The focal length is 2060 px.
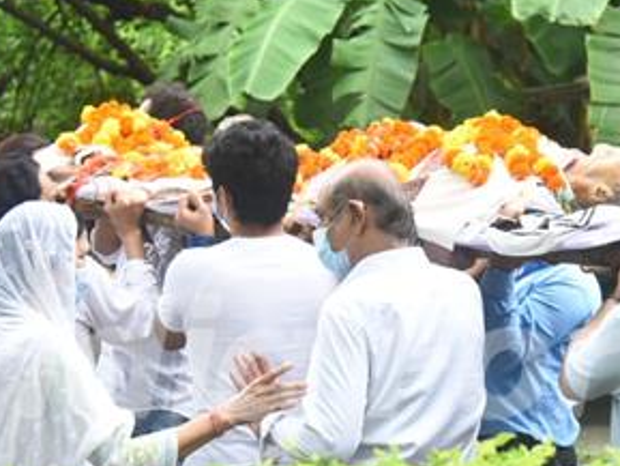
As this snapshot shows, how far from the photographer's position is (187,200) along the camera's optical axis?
690 centimetres

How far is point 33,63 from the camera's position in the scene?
781 inches

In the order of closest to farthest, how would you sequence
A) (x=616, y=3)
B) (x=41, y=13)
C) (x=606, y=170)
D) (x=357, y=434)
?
1. (x=357, y=434)
2. (x=606, y=170)
3. (x=616, y=3)
4. (x=41, y=13)

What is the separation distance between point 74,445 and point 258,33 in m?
7.46

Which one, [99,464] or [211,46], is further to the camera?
[211,46]

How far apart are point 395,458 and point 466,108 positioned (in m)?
9.77

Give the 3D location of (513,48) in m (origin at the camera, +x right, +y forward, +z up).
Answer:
(1.44, 14.45, 1.30)

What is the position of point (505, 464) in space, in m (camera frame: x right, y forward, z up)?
(0.36, 3.77, -0.43)

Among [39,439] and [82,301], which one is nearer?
[39,439]

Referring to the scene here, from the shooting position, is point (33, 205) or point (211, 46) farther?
point (211, 46)

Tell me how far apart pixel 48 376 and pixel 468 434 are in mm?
1137

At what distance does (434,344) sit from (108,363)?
1952 millimetres

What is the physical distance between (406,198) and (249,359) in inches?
24.5

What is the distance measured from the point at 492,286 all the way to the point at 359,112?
19.0ft

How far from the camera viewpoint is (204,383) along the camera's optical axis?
6.05 m

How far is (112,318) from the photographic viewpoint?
6721 millimetres

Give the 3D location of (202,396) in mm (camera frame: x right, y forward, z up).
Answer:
(-312, 6044, -475)

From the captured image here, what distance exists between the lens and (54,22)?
19703mm

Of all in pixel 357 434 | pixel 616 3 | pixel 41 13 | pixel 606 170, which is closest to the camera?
pixel 357 434

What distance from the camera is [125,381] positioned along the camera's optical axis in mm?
7066

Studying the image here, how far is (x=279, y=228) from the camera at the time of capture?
240 inches

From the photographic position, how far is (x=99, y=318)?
681cm

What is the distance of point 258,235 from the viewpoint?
6.07 metres
